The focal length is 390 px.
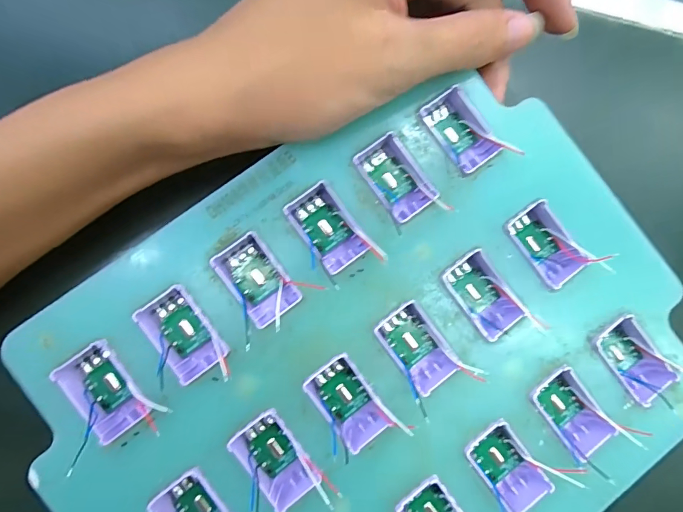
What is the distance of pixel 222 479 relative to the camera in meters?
0.135

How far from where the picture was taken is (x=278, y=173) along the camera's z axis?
14.4 cm

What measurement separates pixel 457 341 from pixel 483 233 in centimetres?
4.2

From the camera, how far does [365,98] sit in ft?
0.434

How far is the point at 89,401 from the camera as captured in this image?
5.35 inches

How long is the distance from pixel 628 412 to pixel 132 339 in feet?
0.604

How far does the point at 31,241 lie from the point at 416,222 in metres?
0.135

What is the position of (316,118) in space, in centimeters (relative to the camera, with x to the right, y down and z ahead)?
(-0.8, -4.6, 13.1)

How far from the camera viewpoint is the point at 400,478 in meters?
0.139

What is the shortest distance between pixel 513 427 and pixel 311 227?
10.6cm

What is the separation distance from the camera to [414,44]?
0.129m

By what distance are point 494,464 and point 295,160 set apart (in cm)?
13.9

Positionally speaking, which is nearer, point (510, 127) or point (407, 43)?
point (407, 43)

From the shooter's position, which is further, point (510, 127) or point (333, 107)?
point (510, 127)

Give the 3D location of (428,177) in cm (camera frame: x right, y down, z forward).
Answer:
(3.3, -3.0, 14.8)

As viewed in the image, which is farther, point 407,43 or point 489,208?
point 489,208

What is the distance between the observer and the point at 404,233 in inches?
5.76

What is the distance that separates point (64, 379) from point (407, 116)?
15.5 centimetres

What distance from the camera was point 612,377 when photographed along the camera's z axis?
14.8 cm

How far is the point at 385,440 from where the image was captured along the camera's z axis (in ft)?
0.460

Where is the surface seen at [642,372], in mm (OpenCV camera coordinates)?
(122, 47, 157)
